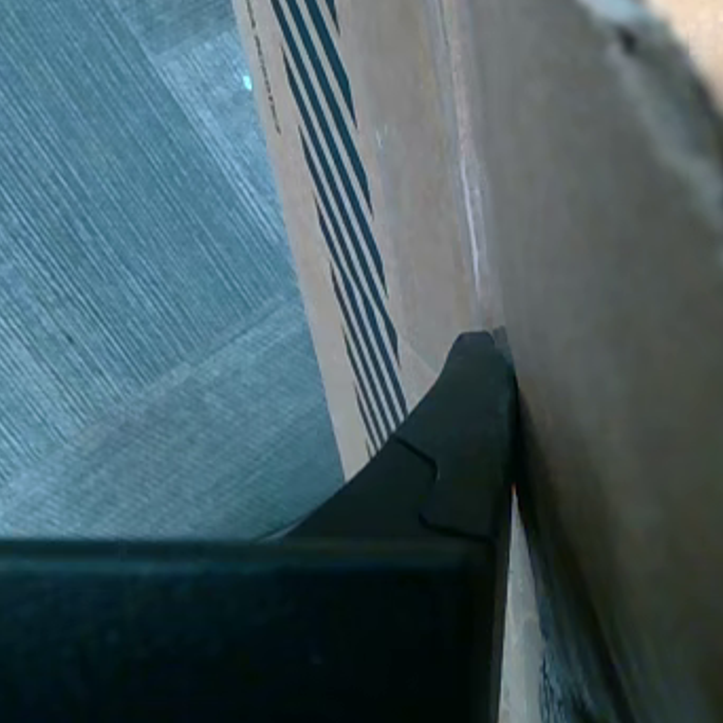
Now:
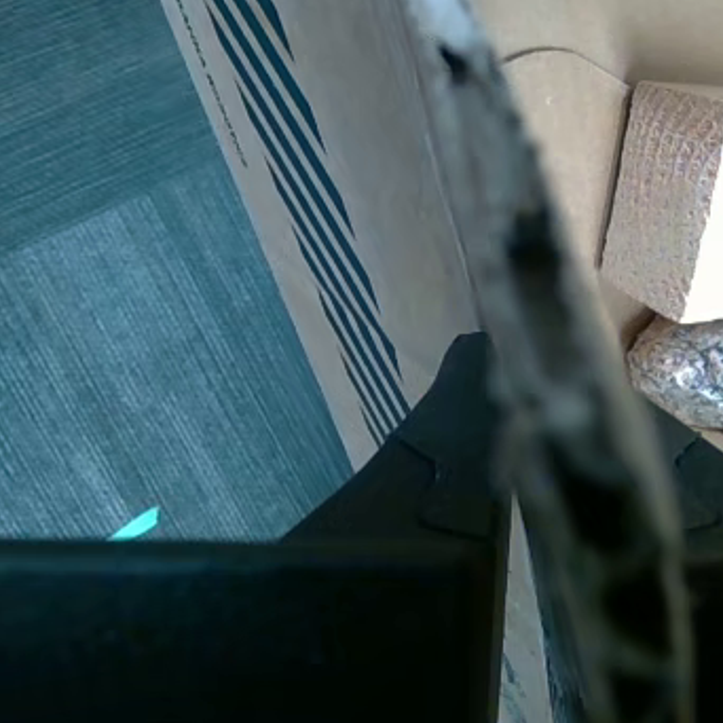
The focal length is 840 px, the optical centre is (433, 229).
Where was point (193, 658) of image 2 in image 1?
on the gripper
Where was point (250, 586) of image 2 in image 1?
on the gripper
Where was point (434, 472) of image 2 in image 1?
on the gripper
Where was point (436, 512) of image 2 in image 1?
on the gripper
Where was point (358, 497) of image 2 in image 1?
on the gripper
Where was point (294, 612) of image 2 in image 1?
on the gripper
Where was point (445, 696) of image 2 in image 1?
on the gripper
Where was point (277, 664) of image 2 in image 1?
on the gripper
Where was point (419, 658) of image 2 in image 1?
on the gripper
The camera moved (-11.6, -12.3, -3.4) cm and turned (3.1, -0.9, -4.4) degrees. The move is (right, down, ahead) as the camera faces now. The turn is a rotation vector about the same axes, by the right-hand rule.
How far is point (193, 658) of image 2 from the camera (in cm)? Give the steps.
Same point in image 1: it moves with the camera, so can't triangulate
Depth by eye: about 3.6 cm
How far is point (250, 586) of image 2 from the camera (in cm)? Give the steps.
Same point in image 1: it moves with the camera, so can't triangulate
Depth by eye: about 3.4 cm
